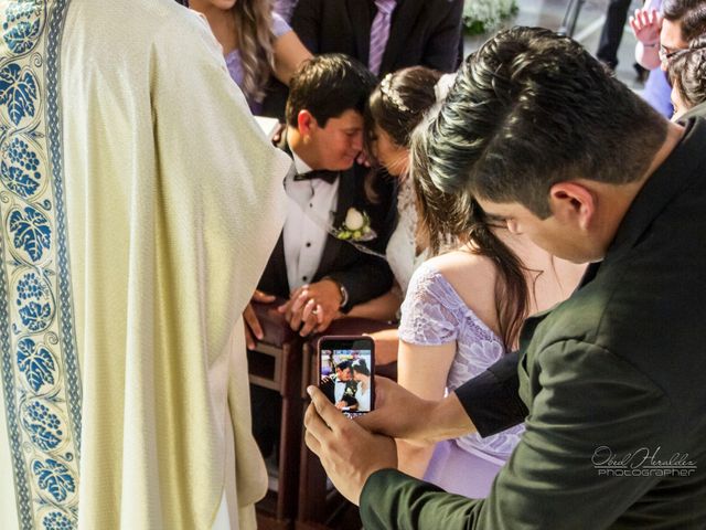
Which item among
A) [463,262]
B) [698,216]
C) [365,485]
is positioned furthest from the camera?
[463,262]

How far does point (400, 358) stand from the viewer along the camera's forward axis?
5.61ft

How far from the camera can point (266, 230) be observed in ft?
4.67

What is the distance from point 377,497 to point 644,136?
23.8 inches

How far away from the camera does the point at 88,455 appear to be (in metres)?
1.48

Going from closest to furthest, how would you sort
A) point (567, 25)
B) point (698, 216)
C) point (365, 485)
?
point (698, 216) → point (365, 485) → point (567, 25)

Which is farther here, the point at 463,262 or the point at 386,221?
the point at 386,221

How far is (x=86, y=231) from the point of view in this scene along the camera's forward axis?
4.52 feet

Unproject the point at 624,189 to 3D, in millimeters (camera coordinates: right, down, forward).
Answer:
(318, -88, 1019)

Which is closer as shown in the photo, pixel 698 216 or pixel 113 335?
pixel 698 216

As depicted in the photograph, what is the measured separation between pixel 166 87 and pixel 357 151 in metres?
1.06

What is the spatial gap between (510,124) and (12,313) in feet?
3.20

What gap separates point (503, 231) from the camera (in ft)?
5.25

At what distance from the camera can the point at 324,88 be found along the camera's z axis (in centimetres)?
228

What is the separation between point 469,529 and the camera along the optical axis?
3.65 ft

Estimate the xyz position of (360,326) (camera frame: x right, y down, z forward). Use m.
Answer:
(0.02, 0.14, 2.04)

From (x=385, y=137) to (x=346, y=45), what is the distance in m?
0.90

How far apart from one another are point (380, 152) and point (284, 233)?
332 millimetres

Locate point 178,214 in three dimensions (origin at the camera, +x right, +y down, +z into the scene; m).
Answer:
(-0.27, -0.08, 1.36)

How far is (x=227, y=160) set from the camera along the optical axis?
1.36m

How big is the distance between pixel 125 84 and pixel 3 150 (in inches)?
11.4

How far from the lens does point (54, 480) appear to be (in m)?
1.66

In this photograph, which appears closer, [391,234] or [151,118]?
[151,118]
